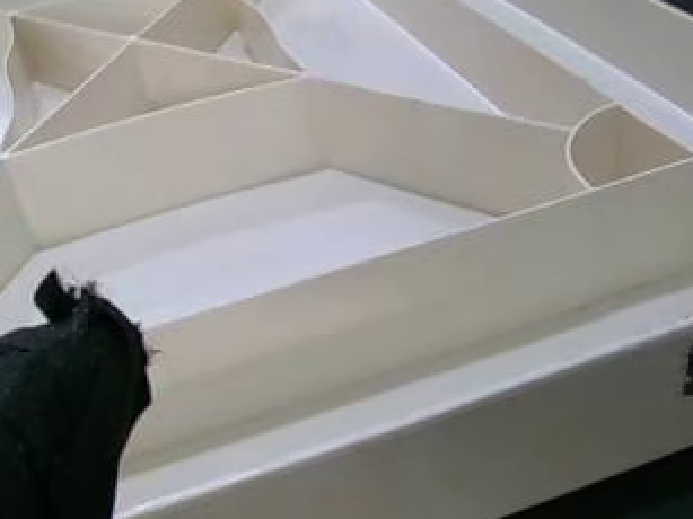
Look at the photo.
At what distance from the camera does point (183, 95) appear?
Approximately 30.1 centimetres.
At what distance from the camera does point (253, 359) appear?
Approximately 17.5 centimetres.
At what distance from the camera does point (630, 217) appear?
Approximately 18.1 centimetres.
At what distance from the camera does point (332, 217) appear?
Approximately 25.0 centimetres.
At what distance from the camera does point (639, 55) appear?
Approximately 26.6 centimetres.
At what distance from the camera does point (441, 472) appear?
Approximately 15.1 centimetres.
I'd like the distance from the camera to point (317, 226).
Approximately 24.7 centimetres.
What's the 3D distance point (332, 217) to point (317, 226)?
Approximately 0.6 centimetres.
